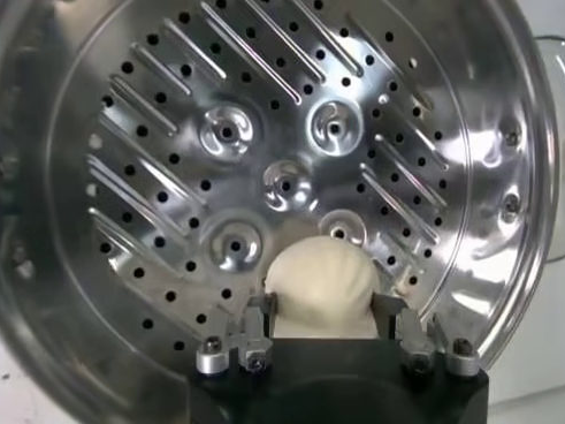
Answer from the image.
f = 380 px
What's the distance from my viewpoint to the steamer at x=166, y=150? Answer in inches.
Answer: ~9.8 in.
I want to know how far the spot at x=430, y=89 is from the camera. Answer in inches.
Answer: ~9.7 in.
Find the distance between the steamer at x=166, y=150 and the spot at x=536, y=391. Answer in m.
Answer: ~0.576 m.
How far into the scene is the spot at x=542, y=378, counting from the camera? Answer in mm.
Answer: ~505 mm.
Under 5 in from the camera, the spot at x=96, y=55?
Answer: No.
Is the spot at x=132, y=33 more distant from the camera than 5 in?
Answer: Yes.
